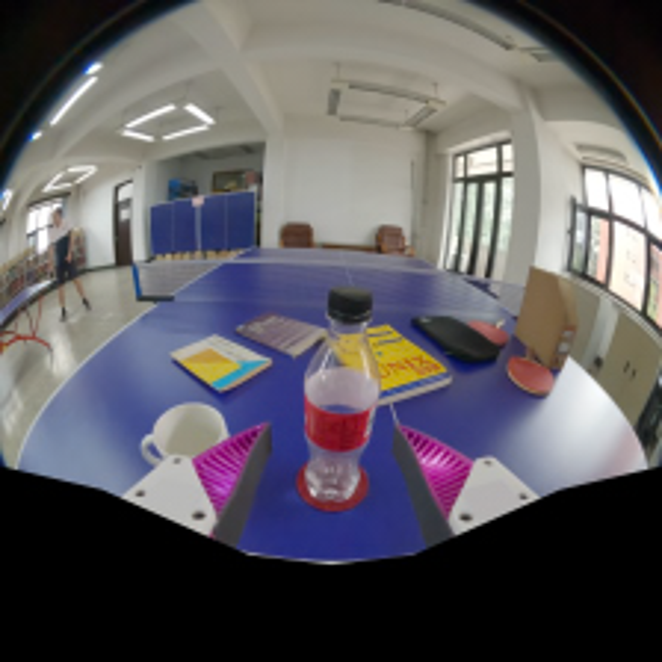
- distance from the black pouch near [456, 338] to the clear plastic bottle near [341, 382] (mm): 587
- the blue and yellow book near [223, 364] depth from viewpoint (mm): 492
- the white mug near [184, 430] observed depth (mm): 265
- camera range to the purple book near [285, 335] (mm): 630
